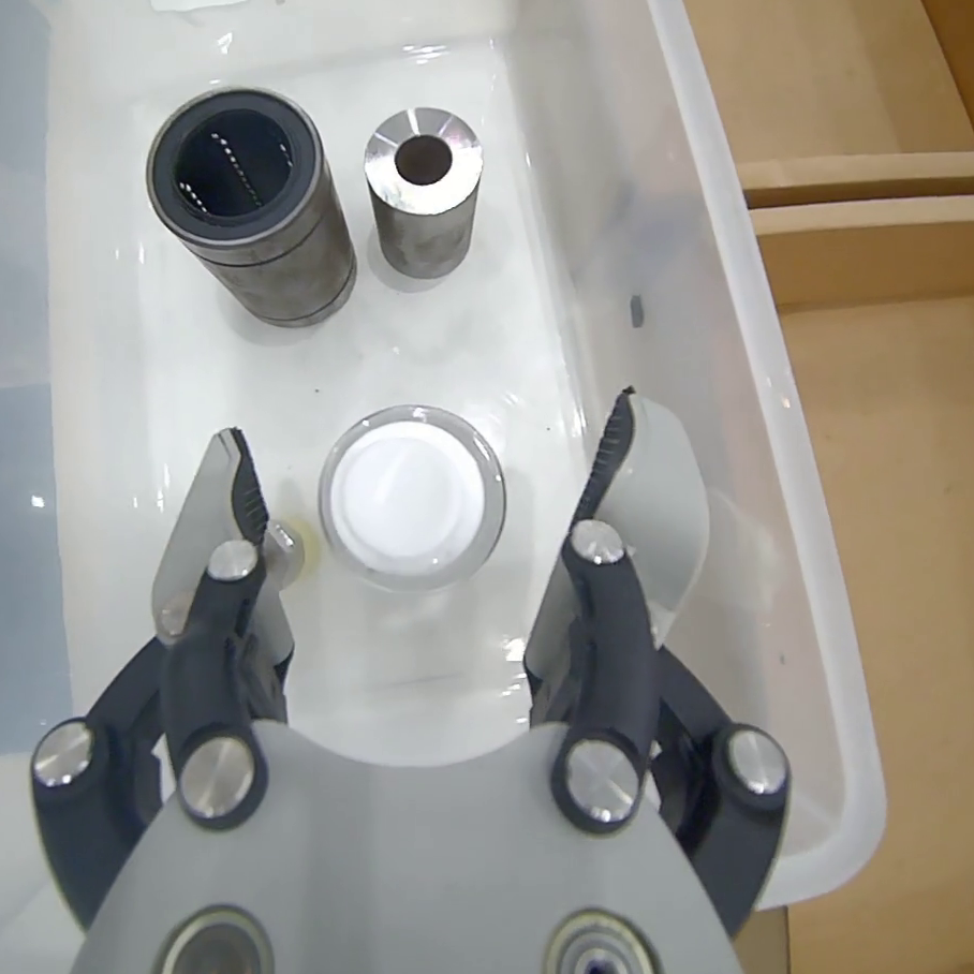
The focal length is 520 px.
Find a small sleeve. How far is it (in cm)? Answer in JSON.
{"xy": [418, 210], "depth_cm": 16.0}
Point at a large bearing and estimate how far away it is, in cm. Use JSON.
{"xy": [266, 234], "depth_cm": 14.0}
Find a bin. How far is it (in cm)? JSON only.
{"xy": [708, 200], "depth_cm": 11.1}
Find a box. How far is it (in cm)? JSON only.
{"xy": [946, 522], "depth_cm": 19.2}
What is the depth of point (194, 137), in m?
0.15
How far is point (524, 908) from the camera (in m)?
0.05
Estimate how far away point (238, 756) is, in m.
0.06
